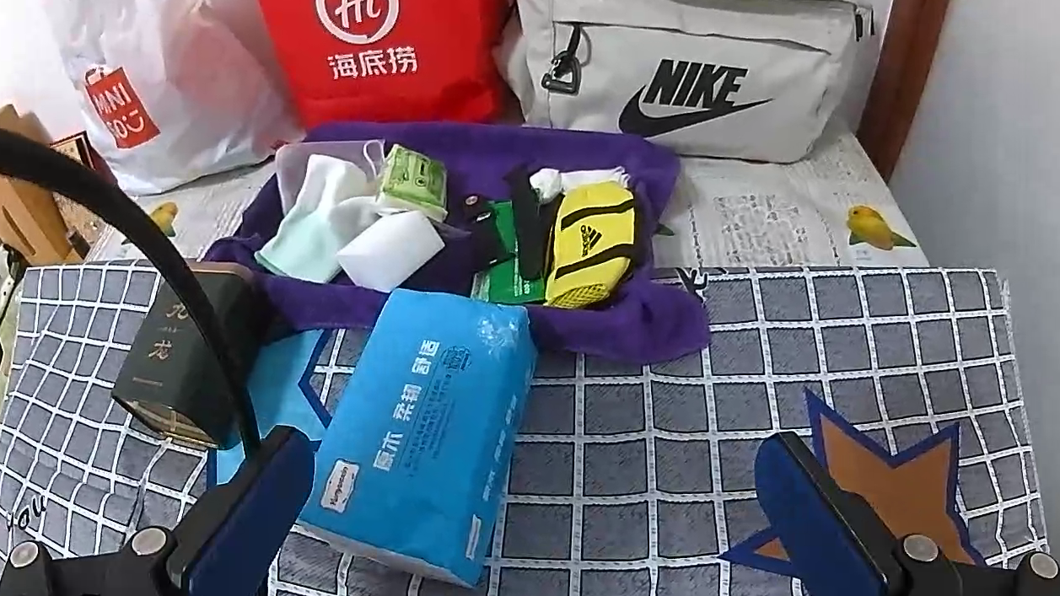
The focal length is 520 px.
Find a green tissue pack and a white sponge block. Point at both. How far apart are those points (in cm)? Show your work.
Green tissue pack: pixel (414, 176), depth ~ 39.7 cm
White sponge block: pixel (391, 246), depth ~ 31.5 cm
Offset across the image ~ 6.2 cm
Depth offset = 39.7 - 31.5 = 8.2 cm
Total distance = sqrt(offset across the image**2 + depth offset**2) = sqrt(6.2**2 + 8.2**2) = 10.3 cm
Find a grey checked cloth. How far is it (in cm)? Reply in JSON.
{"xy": [695, 469], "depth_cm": 28.0}
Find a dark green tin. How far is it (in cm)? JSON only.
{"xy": [185, 360], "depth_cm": 27.5}
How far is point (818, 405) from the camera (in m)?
0.297
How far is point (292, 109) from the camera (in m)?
0.529
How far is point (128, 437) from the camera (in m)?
0.291
